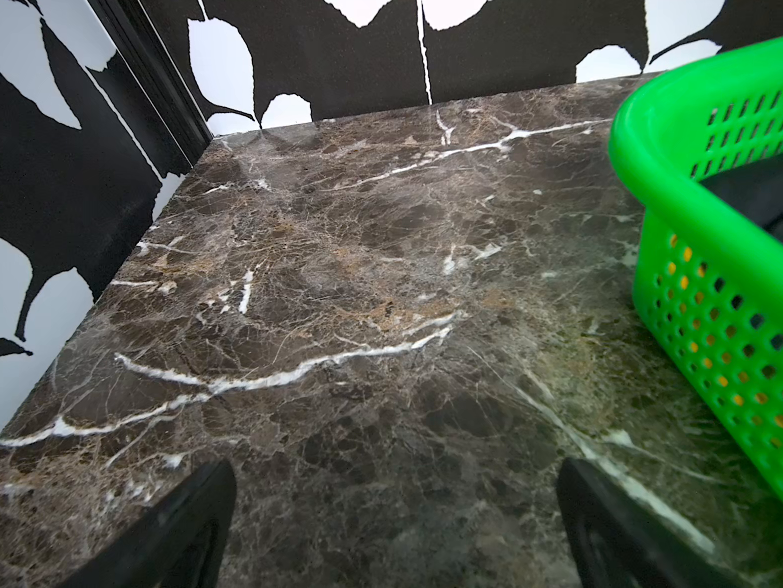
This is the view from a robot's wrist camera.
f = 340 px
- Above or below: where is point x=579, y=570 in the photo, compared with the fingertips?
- In the photo, point x=579, y=570 is below the fingertips.
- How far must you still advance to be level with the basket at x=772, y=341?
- Close to 3.1 cm.
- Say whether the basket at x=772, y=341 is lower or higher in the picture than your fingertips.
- In the picture, the basket at x=772, y=341 appears higher than the fingertips.
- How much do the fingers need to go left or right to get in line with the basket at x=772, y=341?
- About 12.8 cm right.
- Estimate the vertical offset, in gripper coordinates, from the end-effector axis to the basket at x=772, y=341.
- Move the gripper 2.0 cm up.
